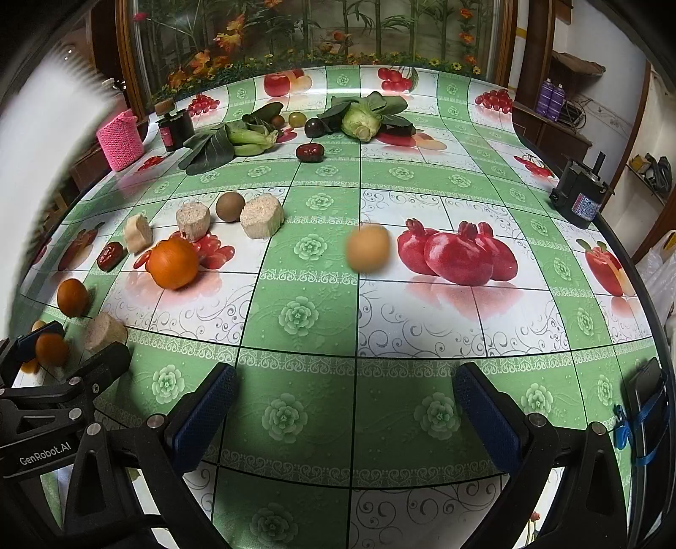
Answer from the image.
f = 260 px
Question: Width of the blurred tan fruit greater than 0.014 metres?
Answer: Yes.

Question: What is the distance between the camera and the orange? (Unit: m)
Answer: 0.123 metres.

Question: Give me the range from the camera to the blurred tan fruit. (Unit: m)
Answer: 0.135 metres.

